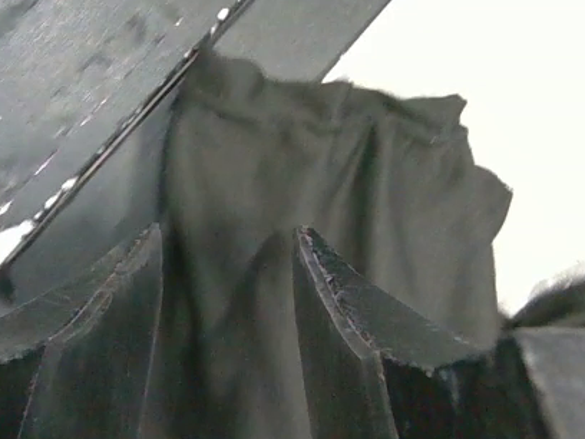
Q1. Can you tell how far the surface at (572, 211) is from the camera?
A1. 217 millimetres

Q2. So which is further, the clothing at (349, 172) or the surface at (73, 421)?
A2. the clothing at (349, 172)

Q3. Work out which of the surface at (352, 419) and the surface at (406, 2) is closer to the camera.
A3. the surface at (352, 419)

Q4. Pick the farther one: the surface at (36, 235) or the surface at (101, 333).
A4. the surface at (36, 235)

